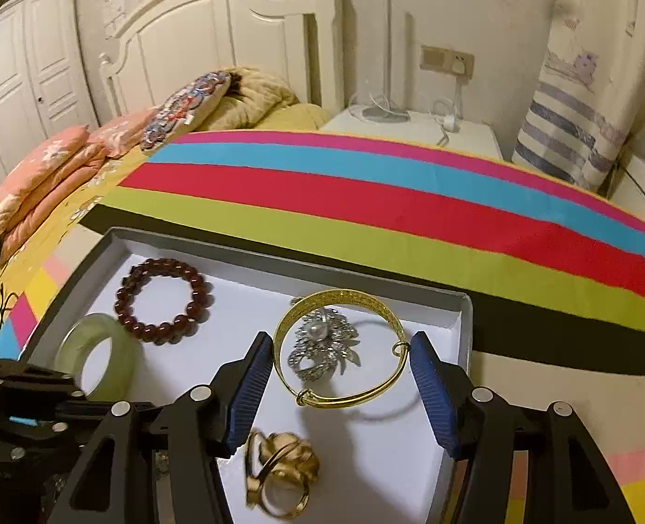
(1) Where in the image can you see a white shallow box?
Solution: (464, 321)
(2) Which of these two is further from the camera: the white nightstand, the spot at pixel (321, 430)?
Solution: white nightstand
(3) Estimate how far the spot at pixel (315, 358) lies from the spot at pixel (397, 182) in the physical scene. (Unit: mm) Just the number.
Solution: 195
(4) ok so the spot at pixel (149, 113) and the spot at pixel (483, 118), which one is further away from the camera in this shot
Solution: spot at pixel (149, 113)
(5) Point to the silver brooch.
Solution: (322, 344)
